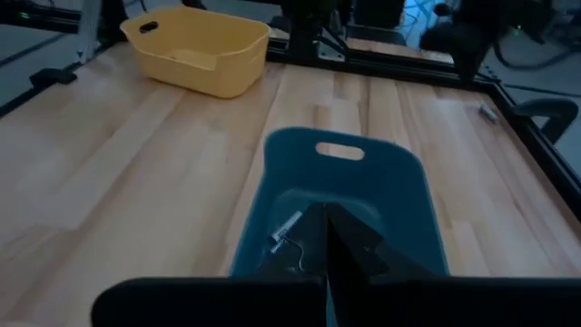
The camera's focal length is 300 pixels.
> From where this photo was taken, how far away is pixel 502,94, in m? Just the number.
0.513
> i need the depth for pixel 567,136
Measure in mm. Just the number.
470
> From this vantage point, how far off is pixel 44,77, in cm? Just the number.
44.1
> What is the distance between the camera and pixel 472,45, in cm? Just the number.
35.1
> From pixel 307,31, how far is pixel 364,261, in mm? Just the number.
537
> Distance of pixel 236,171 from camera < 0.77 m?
yes
